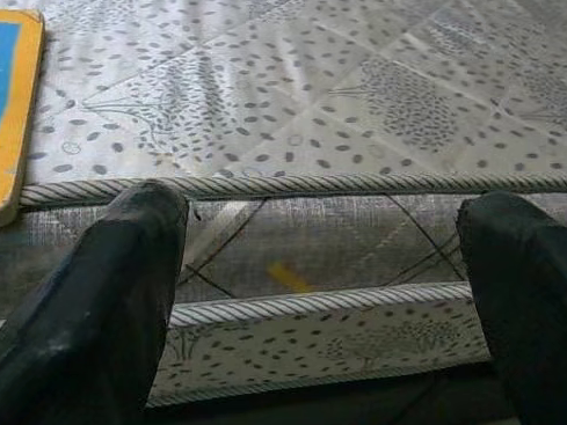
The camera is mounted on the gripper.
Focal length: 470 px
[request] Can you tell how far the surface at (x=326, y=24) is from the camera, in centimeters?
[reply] 38.3cm
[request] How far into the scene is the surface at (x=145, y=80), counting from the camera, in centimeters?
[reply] 29.6cm
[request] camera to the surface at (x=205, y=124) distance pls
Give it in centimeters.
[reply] 27.6cm
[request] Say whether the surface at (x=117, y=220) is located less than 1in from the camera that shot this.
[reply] no
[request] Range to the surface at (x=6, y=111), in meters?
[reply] 0.247m
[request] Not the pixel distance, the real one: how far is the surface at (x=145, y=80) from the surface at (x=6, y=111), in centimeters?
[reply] 8.2cm
